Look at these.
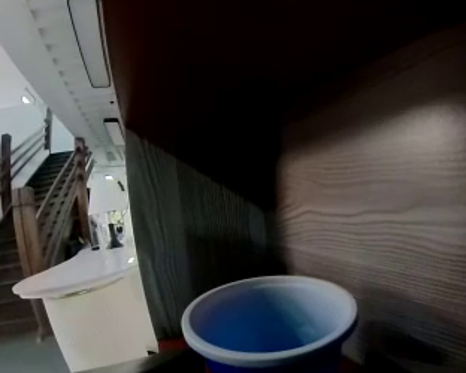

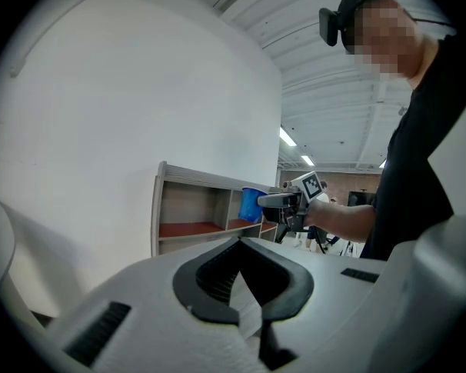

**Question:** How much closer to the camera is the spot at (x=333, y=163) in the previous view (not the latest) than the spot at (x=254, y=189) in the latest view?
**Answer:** 12.5cm

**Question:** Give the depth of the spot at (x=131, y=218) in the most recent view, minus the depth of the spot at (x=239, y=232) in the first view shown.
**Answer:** 15.7cm

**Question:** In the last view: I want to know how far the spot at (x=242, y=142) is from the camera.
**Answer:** About 74.9cm

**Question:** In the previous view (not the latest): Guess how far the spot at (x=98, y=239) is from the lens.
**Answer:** About 395.5cm

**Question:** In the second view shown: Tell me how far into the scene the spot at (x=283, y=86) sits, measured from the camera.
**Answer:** About 135.2cm

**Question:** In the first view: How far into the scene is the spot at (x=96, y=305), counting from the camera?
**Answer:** About 58.0cm

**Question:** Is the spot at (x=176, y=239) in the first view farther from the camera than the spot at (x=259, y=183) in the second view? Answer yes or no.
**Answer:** No

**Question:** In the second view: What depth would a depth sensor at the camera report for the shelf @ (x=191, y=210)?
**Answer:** About 57.3cm

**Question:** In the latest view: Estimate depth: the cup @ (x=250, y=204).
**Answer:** About 27.0cm

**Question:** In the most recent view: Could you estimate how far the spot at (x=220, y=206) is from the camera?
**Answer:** About 60.8cm

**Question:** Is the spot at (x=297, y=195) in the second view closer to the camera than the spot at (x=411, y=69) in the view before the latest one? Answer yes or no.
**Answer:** No

